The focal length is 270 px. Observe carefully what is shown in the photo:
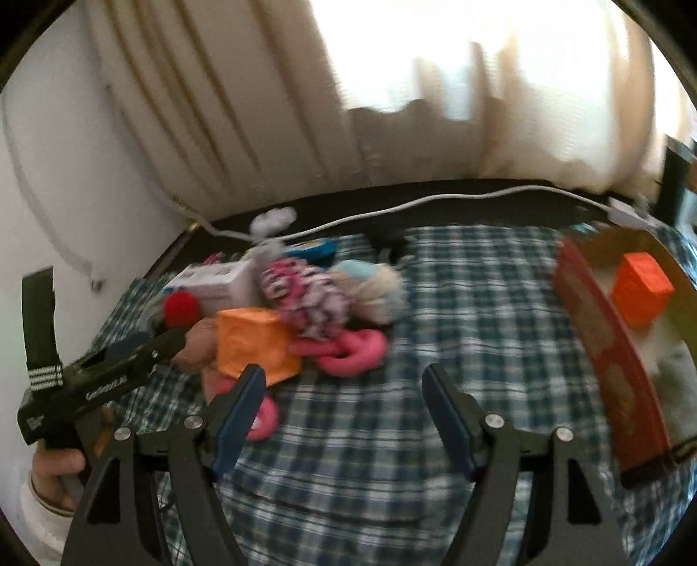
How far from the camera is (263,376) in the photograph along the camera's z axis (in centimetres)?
10.6

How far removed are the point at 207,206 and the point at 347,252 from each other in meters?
0.428

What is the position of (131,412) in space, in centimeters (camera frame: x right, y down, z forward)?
(-26.2, 14.2, 23.1)

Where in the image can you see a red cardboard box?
(600,347)

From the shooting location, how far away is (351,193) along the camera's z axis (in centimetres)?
48.3

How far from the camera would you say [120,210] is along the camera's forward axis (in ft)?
1.420

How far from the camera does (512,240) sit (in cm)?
28.3

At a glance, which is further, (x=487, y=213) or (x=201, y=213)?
(x=201, y=213)

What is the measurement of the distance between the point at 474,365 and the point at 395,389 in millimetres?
67

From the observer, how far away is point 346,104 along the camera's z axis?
357mm

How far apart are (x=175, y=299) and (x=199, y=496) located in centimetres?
24.6

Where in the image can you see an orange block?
(641, 292)

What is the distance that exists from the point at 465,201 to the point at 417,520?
0.410 m

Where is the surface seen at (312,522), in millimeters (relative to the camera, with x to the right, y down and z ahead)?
(-21, 153, 133)

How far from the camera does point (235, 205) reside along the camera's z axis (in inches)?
21.93

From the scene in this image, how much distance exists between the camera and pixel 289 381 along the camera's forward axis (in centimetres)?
22.8

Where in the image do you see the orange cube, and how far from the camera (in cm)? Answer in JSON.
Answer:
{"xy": [252, 344], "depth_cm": 19.2}

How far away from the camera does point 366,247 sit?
0.344m

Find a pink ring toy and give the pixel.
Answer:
(349, 353)

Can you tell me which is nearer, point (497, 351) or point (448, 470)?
point (448, 470)

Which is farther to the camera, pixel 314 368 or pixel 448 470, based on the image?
pixel 314 368
